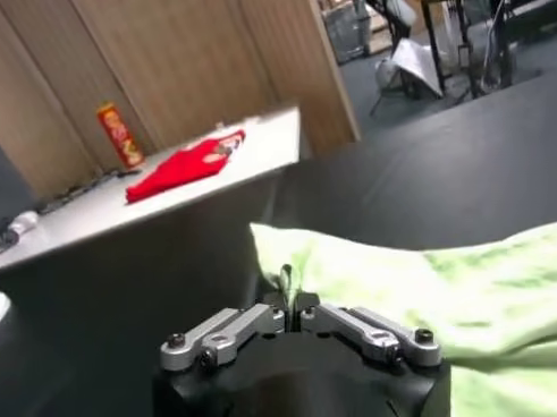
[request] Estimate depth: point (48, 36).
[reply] about 54.5 inches
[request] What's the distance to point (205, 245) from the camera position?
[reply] about 19.8 inches
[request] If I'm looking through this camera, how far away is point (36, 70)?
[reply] about 60.1 inches
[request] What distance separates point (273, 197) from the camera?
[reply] about 21.8 inches
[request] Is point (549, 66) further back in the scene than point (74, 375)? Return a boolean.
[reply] true
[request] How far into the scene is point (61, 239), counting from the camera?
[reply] about 32.7 inches
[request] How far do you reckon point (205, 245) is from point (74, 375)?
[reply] about 8.3 inches
